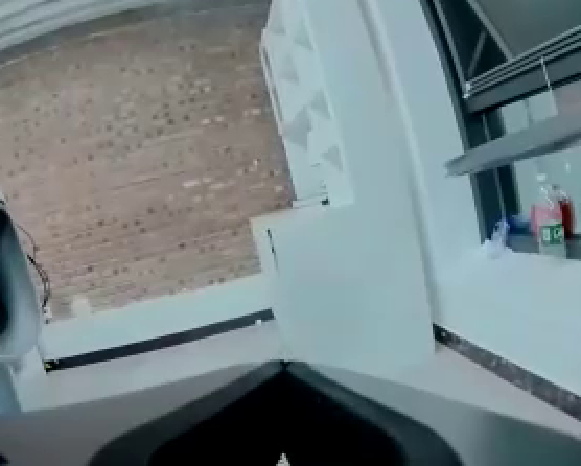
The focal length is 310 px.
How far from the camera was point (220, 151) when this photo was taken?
7.146 feet

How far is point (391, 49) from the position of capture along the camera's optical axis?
1.167 meters

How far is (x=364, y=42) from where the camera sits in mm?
1160

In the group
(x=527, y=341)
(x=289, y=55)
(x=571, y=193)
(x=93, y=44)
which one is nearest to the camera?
(x=527, y=341)

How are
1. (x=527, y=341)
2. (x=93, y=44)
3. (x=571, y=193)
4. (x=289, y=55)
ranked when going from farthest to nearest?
(x=93, y=44) → (x=289, y=55) → (x=571, y=193) → (x=527, y=341)

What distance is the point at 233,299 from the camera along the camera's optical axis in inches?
88.59

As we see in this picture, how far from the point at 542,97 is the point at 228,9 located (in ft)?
7.235

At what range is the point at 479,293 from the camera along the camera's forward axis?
107.0 cm

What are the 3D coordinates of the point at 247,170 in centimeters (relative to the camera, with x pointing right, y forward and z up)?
(-30.8, 222.6, 44.9)

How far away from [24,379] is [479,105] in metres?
3.243

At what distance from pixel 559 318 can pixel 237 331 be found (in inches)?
75.03

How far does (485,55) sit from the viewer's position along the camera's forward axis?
3.914 feet

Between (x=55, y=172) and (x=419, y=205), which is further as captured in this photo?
(x=55, y=172)

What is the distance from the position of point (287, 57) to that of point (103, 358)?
7.796 ft

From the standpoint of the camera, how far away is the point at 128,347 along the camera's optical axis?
6.882 feet

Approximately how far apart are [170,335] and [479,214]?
207.8cm

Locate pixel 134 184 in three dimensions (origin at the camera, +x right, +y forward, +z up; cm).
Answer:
(-109.5, 207.8, 32.7)

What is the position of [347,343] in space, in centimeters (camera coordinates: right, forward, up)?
(22.8, 122.9, -44.4)

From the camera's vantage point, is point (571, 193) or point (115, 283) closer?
point (571, 193)

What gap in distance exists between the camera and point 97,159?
6.579 feet

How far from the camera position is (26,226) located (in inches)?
75.65

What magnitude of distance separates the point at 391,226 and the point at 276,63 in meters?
1.218

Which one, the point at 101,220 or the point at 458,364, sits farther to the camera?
the point at 101,220
